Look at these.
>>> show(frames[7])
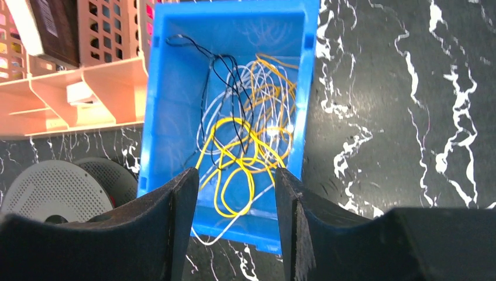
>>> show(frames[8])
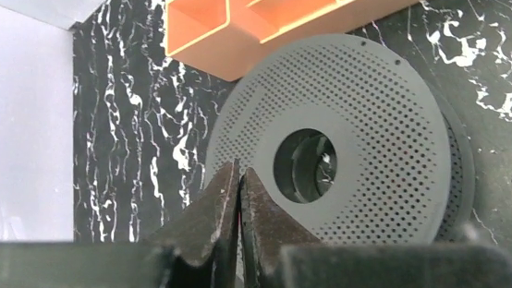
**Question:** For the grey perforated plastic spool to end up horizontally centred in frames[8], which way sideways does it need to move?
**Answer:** left

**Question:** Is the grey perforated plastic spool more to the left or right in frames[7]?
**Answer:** left

